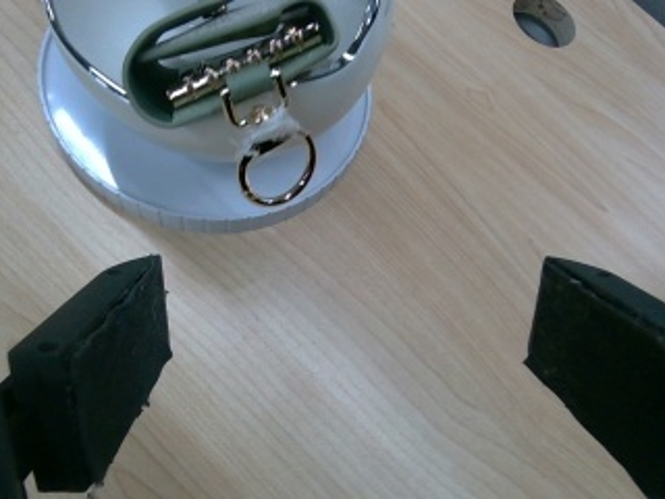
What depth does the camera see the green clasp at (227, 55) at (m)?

The camera is 0.128 m from the green clasp at (227, 55).

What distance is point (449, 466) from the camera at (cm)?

It's roughly 20.7 cm from the lens.

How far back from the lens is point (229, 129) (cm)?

Roughly 13.9 cm from the viewpoint.

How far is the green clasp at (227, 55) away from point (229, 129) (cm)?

They're about 2.2 cm apart.

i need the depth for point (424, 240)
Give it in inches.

Around 9.6 in.

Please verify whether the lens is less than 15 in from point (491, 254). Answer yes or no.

yes

